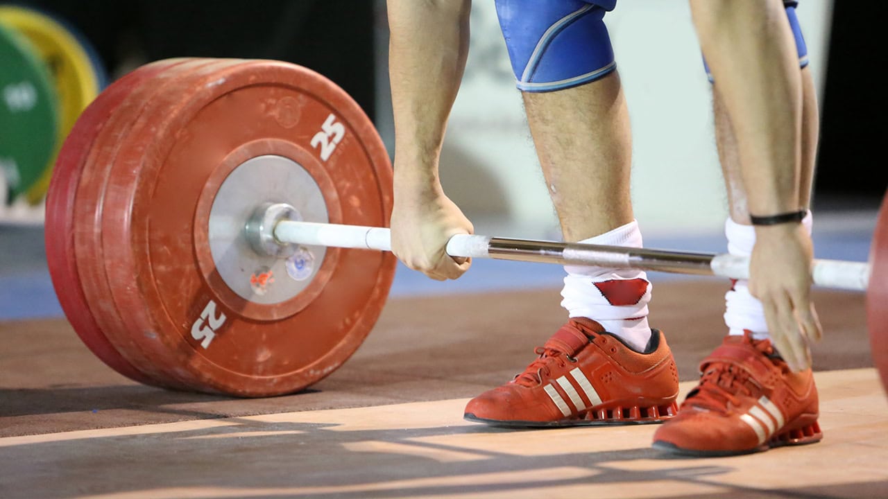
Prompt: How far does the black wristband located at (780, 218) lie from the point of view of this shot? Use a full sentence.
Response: Along the camera's viewing axis, the black wristband located at (780, 218) is 1.835 m out.

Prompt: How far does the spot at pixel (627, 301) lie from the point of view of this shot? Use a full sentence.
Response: Along the camera's viewing axis, the spot at pixel (627, 301) is 2.195 m out.

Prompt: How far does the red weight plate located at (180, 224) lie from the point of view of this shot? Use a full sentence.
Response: Along the camera's viewing axis, the red weight plate located at (180, 224) is 2.349 m out.

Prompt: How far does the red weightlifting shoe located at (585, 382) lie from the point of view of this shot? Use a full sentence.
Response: Along the camera's viewing axis, the red weightlifting shoe located at (585, 382) is 2.166 m out.

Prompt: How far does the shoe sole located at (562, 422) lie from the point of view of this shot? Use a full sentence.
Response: Along the camera's viewing axis, the shoe sole located at (562, 422) is 2.166 m out.

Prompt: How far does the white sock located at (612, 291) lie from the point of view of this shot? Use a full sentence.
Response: Along the camera's viewing axis, the white sock located at (612, 291) is 2.193 m out.

